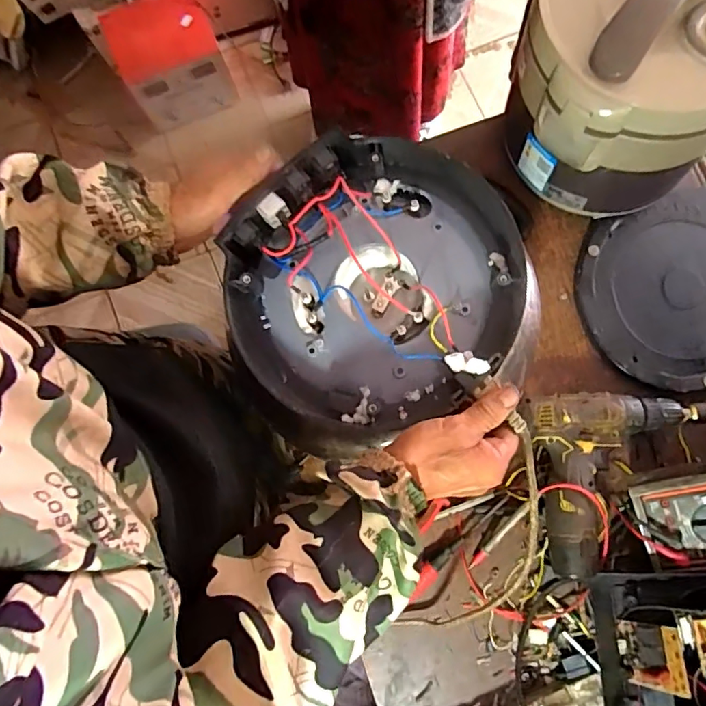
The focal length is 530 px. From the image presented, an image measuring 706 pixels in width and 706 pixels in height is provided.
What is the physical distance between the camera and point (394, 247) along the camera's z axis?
476 millimetres

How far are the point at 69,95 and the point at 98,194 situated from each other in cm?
147.5

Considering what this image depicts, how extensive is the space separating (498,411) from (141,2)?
1.468 metres

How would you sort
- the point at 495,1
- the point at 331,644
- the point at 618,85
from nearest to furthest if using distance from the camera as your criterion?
the point at 331,644, the point at 618,85, the point at 495,1

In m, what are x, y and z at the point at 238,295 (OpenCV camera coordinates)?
(-0.098, -0.051, 0.481)

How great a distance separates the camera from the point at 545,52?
469mm

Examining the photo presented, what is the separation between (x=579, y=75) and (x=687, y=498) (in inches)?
16.87

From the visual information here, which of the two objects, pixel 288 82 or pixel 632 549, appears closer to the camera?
pixel 632 549

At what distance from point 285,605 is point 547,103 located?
0.482 meters

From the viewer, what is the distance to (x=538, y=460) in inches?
23.37

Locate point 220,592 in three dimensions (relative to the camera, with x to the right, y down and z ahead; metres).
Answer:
(-0.088, 0.163, 0.367)

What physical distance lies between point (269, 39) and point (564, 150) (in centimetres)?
135.1

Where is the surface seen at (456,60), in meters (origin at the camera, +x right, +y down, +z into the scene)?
(0.248, -0.683, 1.227)

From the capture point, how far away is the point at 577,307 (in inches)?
24.22

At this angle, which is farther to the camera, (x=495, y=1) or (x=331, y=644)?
(x=495, y=1)

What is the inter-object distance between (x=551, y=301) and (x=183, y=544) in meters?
0.476

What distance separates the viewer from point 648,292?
603 mm

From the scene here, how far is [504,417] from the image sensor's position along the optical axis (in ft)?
1.356

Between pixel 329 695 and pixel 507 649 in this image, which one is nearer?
pixel 329 695

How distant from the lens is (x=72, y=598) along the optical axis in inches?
9.99

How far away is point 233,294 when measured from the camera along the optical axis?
1.572ft

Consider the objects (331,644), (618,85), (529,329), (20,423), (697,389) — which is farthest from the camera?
(697,389)

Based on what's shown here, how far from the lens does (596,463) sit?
0.556 metres
